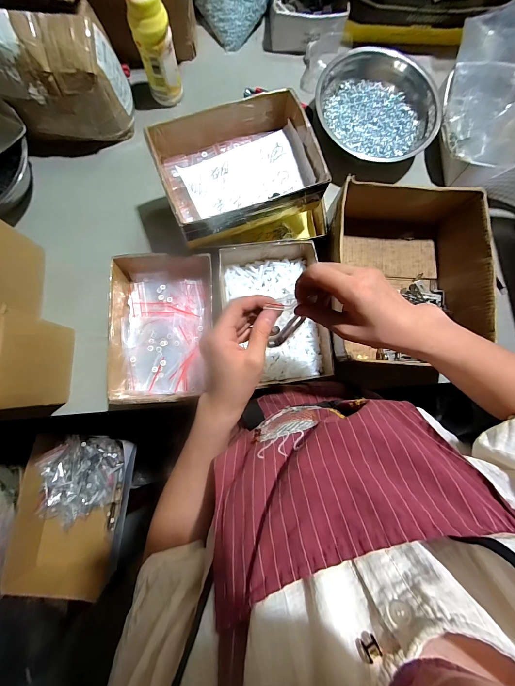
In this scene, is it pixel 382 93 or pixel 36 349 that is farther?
pixel 382 93

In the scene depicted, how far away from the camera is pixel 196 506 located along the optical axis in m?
0.333

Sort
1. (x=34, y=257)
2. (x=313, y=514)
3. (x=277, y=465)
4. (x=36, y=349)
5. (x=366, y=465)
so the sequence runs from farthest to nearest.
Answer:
(x=34, y=257)
(x=36, y=349)
(x=277, y=465)
(x=366, y=465)
(x=313, y=514)

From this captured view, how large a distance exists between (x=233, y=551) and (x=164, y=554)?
6.04 inches

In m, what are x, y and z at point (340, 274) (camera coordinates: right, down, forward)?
(0.080, -0.067, 0.268)

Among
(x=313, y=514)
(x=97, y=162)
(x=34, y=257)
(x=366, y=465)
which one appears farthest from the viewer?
(x=97, y=162)

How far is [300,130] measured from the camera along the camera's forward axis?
45.8 centimetres

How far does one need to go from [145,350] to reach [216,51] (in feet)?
2.212

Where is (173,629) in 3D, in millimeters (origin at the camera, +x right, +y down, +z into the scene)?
(-67, 228, 219)

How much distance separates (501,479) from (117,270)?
1.865ft

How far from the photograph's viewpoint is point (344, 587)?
0.184 metres

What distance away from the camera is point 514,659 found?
0.417ft

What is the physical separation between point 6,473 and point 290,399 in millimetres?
759

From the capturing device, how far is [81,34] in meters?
0.417

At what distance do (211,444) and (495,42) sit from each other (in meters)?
0.865

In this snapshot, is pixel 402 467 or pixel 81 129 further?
pixel 81 129

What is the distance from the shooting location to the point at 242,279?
0.534 metres

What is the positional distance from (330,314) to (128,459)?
63.3 cm

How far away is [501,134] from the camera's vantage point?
1.808 feet

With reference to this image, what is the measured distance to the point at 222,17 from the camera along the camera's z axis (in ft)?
1.904

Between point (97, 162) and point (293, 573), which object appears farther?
point (97, 162)

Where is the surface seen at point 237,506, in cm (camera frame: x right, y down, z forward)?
(-1.8, 14.8, 25.0)

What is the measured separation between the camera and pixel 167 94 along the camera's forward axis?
0.559 m
